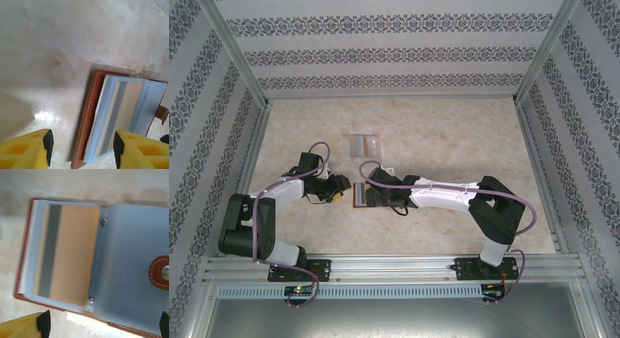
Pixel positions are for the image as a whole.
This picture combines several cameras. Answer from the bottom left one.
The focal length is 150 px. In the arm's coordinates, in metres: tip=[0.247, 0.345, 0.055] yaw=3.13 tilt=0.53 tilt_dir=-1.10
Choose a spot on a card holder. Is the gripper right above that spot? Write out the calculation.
Card holder: at (142, 246)
Going straight down, the gripper lands at: (113, 307)
Offset right in the image ≈ 0.022 m
Offset up in the image ≈ 0.048 m
Image right, in the arm's axes = (cos(yaw), sin(yaw)) = (cos(3.13), sin(3.13)) = (-1.000, 0.012)
Image up, in the arm's axes = (-sin(yaw), cos(yaw)) = (-0.012, -1.000)
Move = offset right × image right + offset up × image up = 0.022 × (-1.000, 0.012) + 0.048 × (-0.012, -1.000) = (-0.023, -0.048) m
Target = tip + move = (0.247, 0.345) + (-0.023, -0.048) = (0.224, 0.297) m
Distance to move = √((-0.023)² + (-0.048)²) = 0.053 m
Lined up (within 0.02 m)? 0.053 ≥ 0.02, so no
